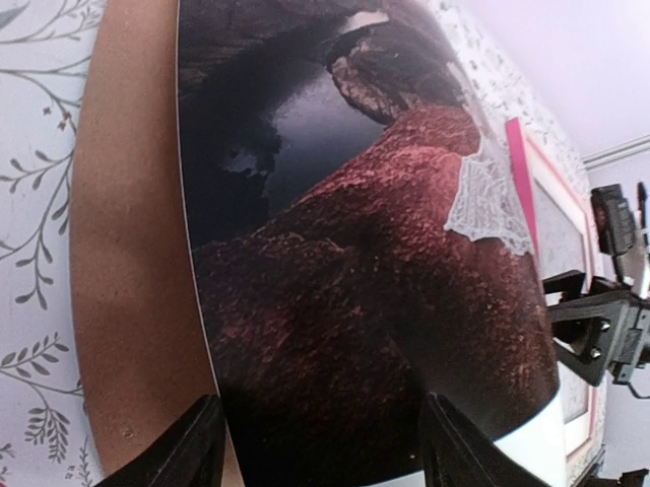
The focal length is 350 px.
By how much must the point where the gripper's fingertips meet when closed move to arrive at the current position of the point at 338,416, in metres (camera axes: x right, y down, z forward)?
(0.005, 0.008, 0.012)

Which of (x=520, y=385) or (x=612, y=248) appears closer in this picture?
(x=520, y=385)

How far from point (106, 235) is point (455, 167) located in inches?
5.65

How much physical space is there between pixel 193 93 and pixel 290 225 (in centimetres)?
7.2

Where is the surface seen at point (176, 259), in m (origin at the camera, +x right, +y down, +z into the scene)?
(-0.057, 0.008, 0.127)

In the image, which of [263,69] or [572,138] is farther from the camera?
[572,138]

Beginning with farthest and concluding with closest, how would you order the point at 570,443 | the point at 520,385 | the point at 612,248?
the point at 570,443 → the point at 612,248 → the point at 520,385

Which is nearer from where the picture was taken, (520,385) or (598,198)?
(520,385)

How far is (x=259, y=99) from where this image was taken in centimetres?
13.5

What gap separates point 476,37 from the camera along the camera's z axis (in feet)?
1.34

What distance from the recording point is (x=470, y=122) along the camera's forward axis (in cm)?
15.1

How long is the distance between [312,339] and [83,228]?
9.3 centimetres

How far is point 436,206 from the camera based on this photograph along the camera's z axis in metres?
0.13

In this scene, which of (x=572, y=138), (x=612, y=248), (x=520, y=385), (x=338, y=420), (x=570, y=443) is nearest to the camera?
(x=338, y=420)

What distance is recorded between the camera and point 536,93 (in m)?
0.54

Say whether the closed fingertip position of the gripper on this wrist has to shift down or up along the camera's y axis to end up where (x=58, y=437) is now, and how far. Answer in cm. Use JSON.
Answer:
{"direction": "down", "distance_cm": 2.1}

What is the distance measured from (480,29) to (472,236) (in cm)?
48.5

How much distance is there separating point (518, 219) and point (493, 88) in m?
0.33

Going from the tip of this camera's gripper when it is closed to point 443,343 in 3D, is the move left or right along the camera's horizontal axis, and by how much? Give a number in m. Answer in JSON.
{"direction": "right", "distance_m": 0.045}

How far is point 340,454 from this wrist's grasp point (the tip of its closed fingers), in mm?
23

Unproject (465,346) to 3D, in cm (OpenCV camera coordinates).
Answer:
(5.5, 4.1, 12.1)

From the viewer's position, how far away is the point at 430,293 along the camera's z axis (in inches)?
4.82

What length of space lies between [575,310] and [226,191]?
0.738 feet

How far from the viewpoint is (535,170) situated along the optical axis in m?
0.40

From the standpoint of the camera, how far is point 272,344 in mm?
107

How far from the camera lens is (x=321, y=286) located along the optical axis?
115 mm

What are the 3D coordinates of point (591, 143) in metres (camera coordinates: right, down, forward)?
(0.688, -0.243, 0.676)
